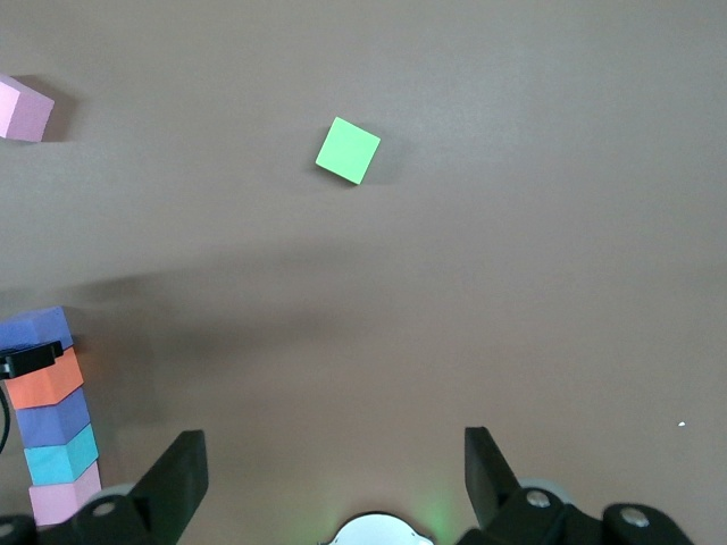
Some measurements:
Taking horizontal pixel position as a number rising toward the right, does the green cube at [349, 147] score lower than the light blue block at [59, 464]? -> No.
Pushing the pink block at [26, 108] in a straight line until it touches the green cube at [349, 147]: which way does the pink block at [26, 108] travel in the camera's view, right or left? -> Right.
If a printer prints this photo starting from its top edge, which of the light blue block at [59, 464] or the pink block at [26, 108] gets printed first? -> The pink block.
Suppose the light blue block at [59, 464] gets nudged to the left in the picture; would it end up more centred? -> No.
